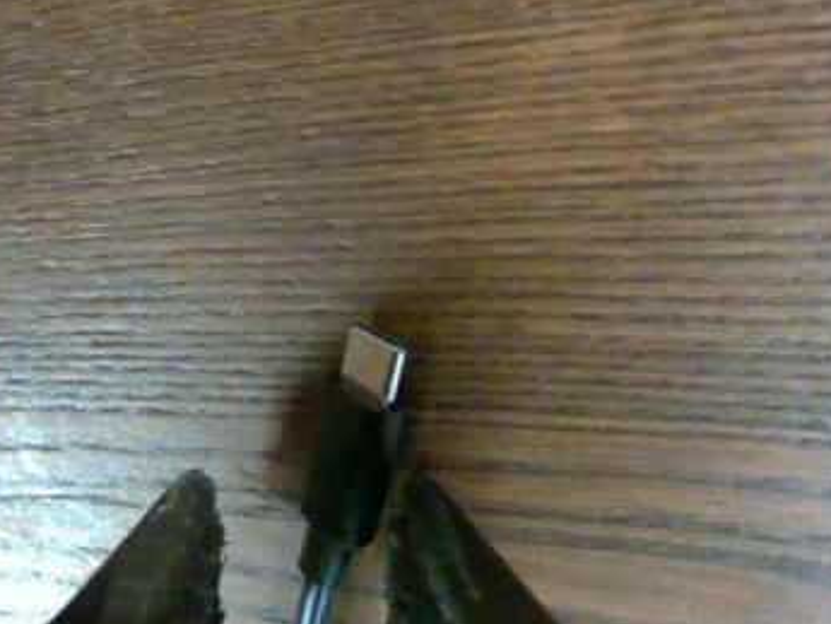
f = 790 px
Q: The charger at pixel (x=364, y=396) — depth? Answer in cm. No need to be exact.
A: About 9 cm.
